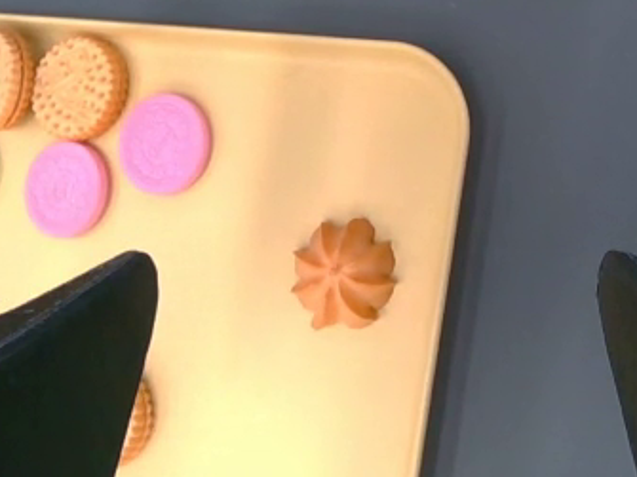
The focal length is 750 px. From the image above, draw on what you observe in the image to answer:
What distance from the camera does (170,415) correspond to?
32.9 cm

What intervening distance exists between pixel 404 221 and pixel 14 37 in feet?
0.67

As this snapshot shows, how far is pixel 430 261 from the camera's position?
0.930 feet

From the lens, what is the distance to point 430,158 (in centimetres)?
28.4

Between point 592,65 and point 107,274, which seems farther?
point 592,65

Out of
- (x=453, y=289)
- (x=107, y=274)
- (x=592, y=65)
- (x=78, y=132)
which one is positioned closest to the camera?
(x=107, y=274)

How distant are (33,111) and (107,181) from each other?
5.7 centimetres

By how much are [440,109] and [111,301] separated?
182 mm

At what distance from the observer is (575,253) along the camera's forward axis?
263 millimetres

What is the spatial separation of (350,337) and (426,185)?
0.07 metres

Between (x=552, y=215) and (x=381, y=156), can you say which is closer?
(x=552, y=215)

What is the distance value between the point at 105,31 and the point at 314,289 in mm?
155

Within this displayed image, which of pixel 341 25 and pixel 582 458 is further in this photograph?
pixel 341 25

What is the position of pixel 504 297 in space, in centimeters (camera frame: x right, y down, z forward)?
(6.9, 2.2, 27.4)

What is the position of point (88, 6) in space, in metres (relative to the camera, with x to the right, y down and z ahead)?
(-0.109, -0.111, 0.357)

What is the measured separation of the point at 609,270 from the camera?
141mm

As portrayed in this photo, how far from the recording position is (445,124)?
0.28m

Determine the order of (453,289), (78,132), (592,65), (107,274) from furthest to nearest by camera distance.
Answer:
(78,132)
(453,289)
(592,65)
(107,274)

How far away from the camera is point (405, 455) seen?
0.29 m

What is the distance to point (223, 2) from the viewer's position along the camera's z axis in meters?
0.33

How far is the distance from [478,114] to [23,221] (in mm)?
220

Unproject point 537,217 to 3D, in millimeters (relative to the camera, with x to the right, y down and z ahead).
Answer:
(81, -8, 269)

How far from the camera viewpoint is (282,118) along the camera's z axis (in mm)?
310
